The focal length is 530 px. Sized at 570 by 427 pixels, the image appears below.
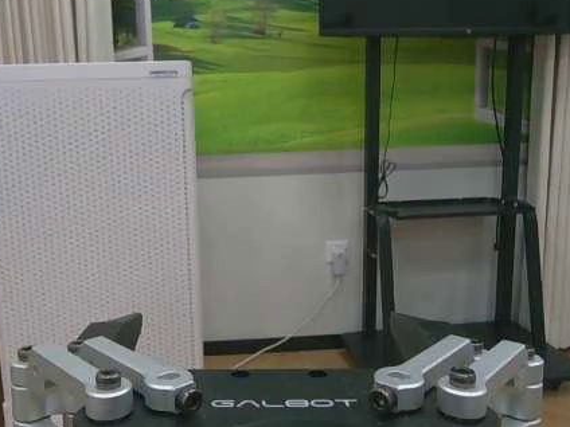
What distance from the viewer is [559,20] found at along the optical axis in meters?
1.767

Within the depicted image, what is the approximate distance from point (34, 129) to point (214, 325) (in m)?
1.052

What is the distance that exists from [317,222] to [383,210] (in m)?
0.292

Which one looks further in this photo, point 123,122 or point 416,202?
point 416,202

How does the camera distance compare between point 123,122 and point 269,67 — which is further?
point 269,67

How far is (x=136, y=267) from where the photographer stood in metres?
1.415

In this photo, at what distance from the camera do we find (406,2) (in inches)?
65.28

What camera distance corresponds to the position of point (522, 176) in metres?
2.101

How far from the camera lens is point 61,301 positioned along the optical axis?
1400 millimetres

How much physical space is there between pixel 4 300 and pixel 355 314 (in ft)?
4.208

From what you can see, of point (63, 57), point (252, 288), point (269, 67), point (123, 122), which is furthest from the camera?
point (252, 288)

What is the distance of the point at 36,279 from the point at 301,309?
1033 mm

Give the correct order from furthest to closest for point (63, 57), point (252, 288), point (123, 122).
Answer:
point (252, 288)
point (63, 57)
point (123, 122)

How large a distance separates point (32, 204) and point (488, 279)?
1.711m

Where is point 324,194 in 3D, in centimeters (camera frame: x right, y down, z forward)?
(14.5, -7.3, 200.7)

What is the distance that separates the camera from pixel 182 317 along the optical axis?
146.3 cm

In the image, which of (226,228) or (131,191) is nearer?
(131,191)

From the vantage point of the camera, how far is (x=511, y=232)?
2.016 metres

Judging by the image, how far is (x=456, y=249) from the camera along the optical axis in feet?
6.980

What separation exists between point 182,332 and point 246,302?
0.591m

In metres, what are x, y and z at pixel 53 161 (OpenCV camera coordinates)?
(-0.604, -0.134, 1.328)

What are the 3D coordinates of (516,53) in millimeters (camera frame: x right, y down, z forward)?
(801, -559, 1890)

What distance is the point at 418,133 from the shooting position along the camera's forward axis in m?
2.017
